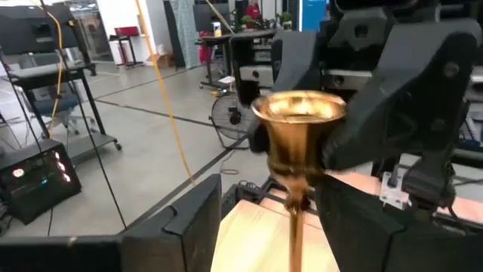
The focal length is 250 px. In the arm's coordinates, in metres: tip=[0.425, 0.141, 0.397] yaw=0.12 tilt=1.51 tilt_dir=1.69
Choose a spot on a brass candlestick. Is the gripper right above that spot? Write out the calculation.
Brass candlestick: at (299, 131)
Where the gripper would land: (265, 181)
Gap right in the picture ≈ 0.010 m
Gap up in the picture ≈ -0.016 m (measured in the arm's xy plane; from this camera angle, the point appears above the landing spot)
Picture right, in the arm's axes = (cos(yaw), sin(yaw)) = (cos(0.12), sin(0.12)) = (0.993, 0.120)
Picture up, in the arm's axes = (-sin(yaw), cos(yaw)) = (-0.120, 0.993)
Move = gap right · picture right + gap up · picture up = 0.010 · (0.993, 0.120) + (-0.016) · (-0.120, 0.993) = (0.012, -0.015) m
Goal = tip + move = (0.425, 0.141) + (0.012, -0.015) = (0.437, 0.126) m
Distance to move = √(0.012² + (-0.015)²) = 0.019 m
Lined up (within 0.02 m)? 0.019 < 0.02, so yes
